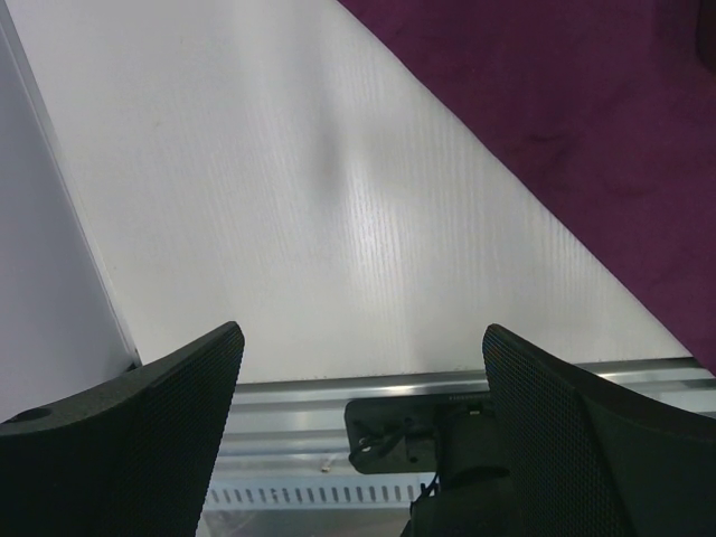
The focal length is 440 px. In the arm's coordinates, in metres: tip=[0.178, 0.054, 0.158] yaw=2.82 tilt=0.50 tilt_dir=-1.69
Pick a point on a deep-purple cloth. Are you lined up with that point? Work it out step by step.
Deep-purple cloth: at (590, 94)
Where the gripper would land: (388, 220)
Error right in the image: about 0.112 m
Error up in the image: about 0.078 m
Image right, in the arm's axes = (cos(yaw), sin(yaw)) = (cos(2.82), sin(2.82)) = (-0.949, 0.316)
Image up, in the arm's axes = (-sin(yaw), cos(yaw)) = (-0.316, -0.949)
Move = error right * image right + error up * image up = 0.112 * (-0.949, 0.316) + 0.078 * (-0.316, -0.949) = (-0.131, -0.039) m
Goal = tip + move = (0.178, 0.054) + (-0.131, -0.039) = (0.047, 0.015) m
Distance to move = sqrt((-0.131)^2 + (-0.039)^2) = 0.137 m
Lined up (within 0.02 m)? 0.137 >= 0.02, so no
